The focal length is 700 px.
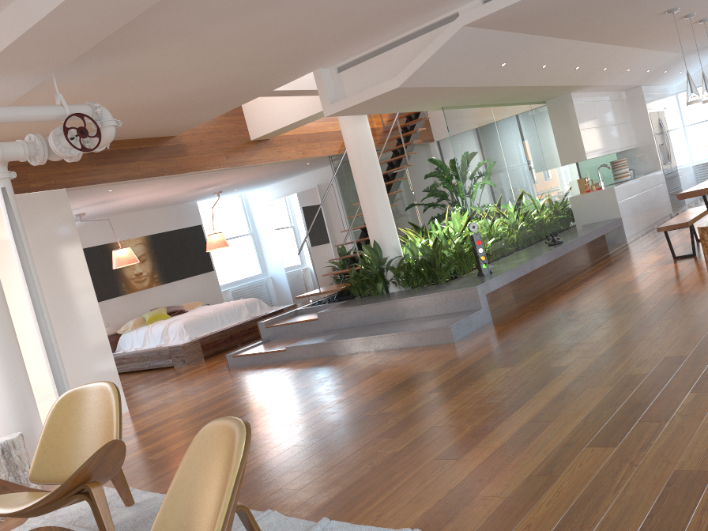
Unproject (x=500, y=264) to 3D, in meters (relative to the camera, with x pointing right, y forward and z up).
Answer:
(1.65, 7.88, 0.01)

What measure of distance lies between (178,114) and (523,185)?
15.1 ft

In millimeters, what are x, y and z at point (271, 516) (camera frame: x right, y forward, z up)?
(-378, 3226, -1149)

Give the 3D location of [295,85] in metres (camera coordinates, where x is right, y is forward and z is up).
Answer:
(-0.60, 7.20, 1.85)

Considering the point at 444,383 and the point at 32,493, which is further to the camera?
the point at 444,383

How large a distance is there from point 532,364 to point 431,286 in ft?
9.39

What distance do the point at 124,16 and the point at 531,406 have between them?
10.1ft

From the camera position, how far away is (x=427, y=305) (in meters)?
6.93

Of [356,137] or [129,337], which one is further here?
[129,337]

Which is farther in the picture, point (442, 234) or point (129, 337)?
point (129, 337)

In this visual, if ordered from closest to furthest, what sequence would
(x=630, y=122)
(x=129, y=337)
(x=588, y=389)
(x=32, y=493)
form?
(x=32, y=493), (x=588, y=389), (x=129, y=337), (x=630, y=122)

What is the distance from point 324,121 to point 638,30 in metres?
4.26

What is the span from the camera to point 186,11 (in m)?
4.22

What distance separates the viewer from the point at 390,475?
11.1 feet

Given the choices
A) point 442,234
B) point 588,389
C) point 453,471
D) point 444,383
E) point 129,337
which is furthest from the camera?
point 129,337

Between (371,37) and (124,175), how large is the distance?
10.2 ft

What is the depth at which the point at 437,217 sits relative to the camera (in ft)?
35.6

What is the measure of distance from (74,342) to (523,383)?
4379 millimetres

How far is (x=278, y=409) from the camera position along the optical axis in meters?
5.35

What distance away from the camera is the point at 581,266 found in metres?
8.69

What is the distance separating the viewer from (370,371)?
584 cm

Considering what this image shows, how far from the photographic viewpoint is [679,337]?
4395 mm

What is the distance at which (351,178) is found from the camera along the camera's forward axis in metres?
10.4
